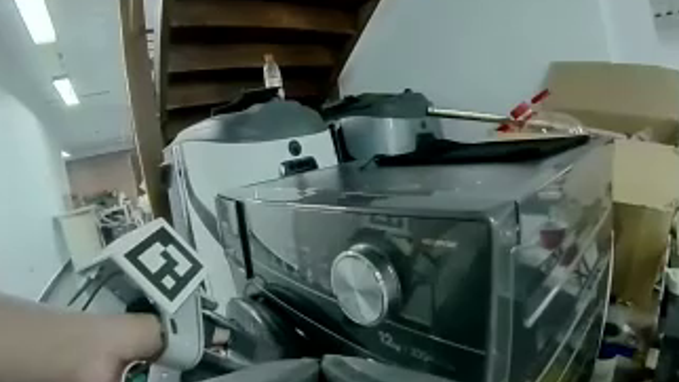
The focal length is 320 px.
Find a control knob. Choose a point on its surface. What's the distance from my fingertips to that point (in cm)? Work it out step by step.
Where the fingertips would meet: at (305, 348), depth ≈ 10.7 cm
Control knob: at (367, 283), depth ≈ 23.8 cm
Ahead = object depth − fingertip depth = 23.8 − 10.7 = 13.1 cm
Right of the fingertips ≈ 4.0 cm
Down from the fingertips ≈ 1.2 cm
Total distance = √(ahead² + right² + down²) = √(13.1² + 4.0² + 1.2²) = 13.7 cm
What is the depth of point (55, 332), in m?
0.178
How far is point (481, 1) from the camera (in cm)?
134.3
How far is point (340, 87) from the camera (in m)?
2.222
